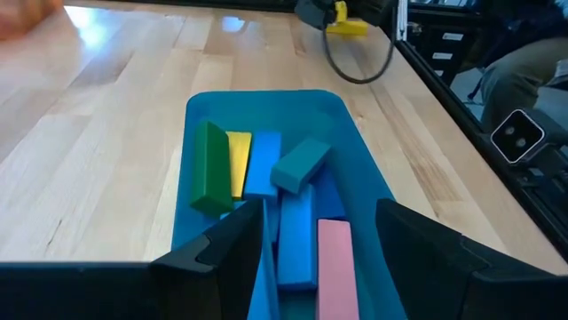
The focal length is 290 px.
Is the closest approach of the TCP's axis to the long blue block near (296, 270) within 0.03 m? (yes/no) No
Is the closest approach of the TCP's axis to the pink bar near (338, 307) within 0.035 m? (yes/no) No
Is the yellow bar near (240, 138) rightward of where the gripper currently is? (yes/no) No
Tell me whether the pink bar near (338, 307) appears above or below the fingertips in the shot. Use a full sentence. In the shot, the pink bar near (338, 307) is below the fingertips.
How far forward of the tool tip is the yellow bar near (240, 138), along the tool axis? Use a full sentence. Depth-wise, along the approach, the yellow bar near (240, 138) lies in front of the fingers by 13 cm.
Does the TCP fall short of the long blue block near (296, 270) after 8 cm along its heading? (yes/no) No
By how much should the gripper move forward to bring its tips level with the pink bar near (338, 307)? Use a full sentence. Depth-wise, along the approach, the pink bar near (338, 307) lies in front of the fingers by 3 cm.
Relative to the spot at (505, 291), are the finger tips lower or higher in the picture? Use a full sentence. The finger tips are higher in the picture.
